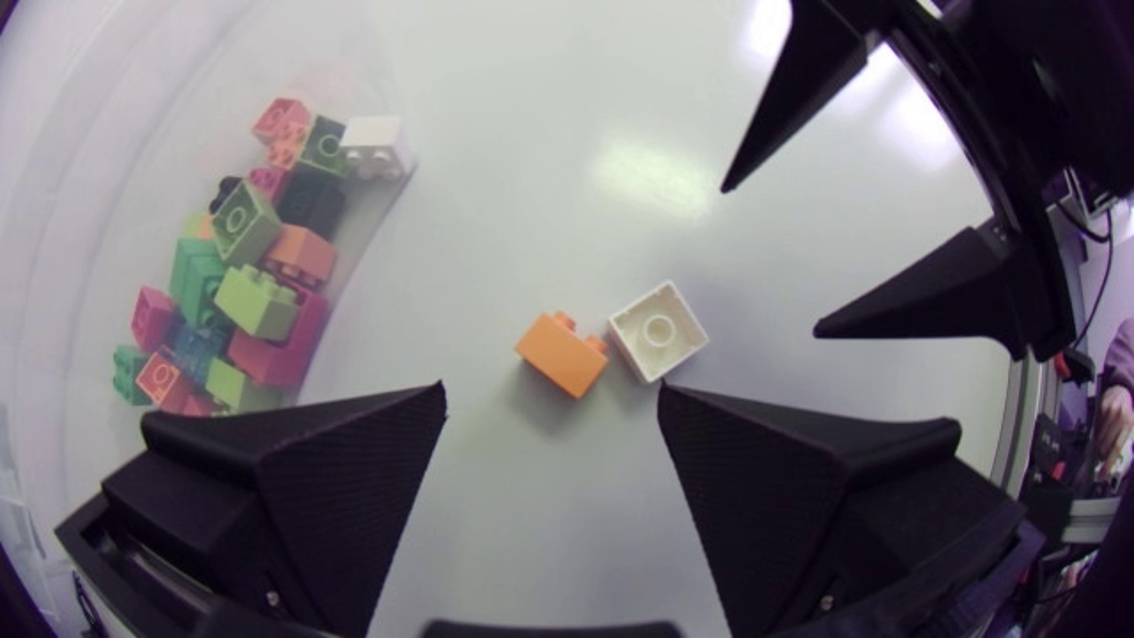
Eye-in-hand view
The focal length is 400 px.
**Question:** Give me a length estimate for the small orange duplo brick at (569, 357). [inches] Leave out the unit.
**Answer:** 1.2

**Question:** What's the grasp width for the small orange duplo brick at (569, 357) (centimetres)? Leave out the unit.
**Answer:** 1.9

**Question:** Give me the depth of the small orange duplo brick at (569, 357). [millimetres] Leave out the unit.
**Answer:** 150

